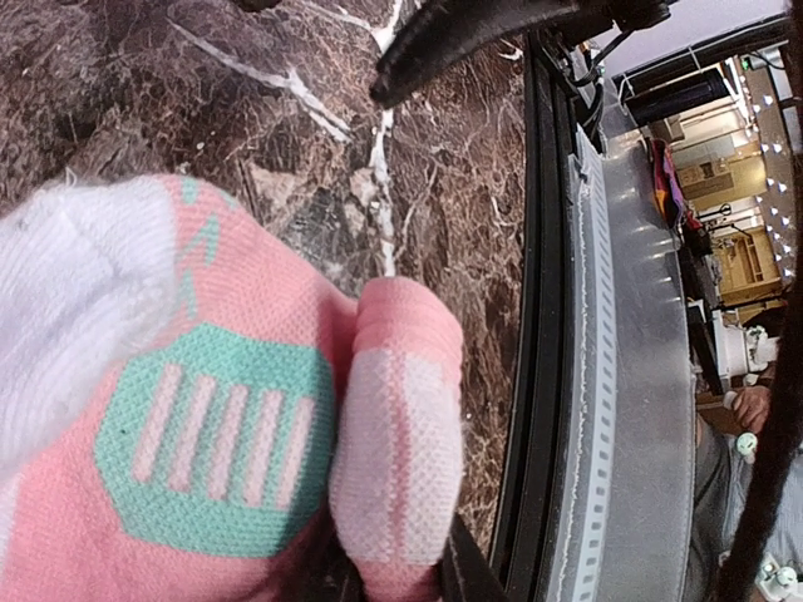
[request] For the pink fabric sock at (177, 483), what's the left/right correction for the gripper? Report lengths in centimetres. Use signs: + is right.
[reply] -4.0
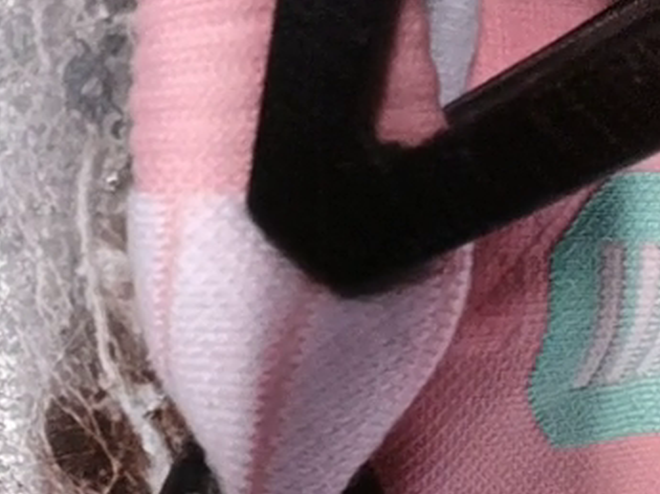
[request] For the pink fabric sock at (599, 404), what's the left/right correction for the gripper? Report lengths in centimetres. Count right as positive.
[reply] +5.2
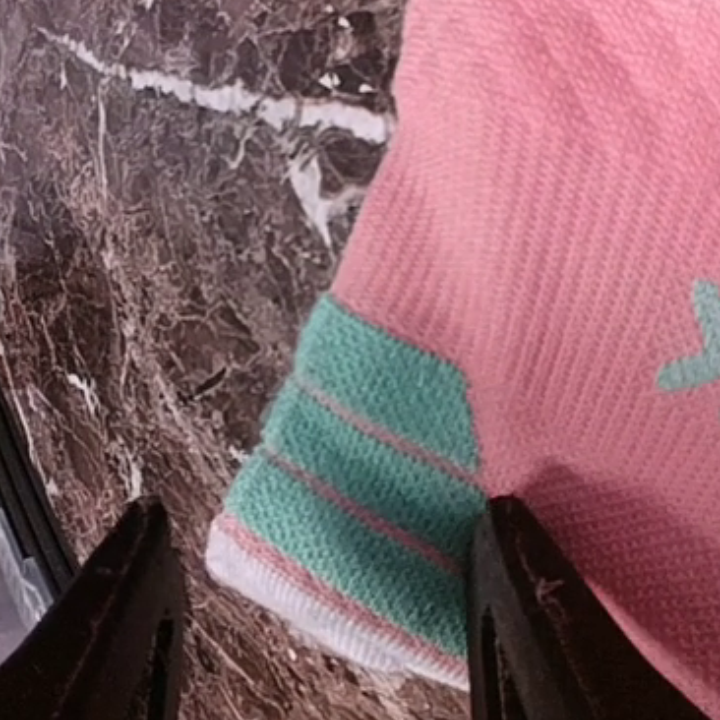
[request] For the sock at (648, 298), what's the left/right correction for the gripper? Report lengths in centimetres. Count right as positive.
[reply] +3.7
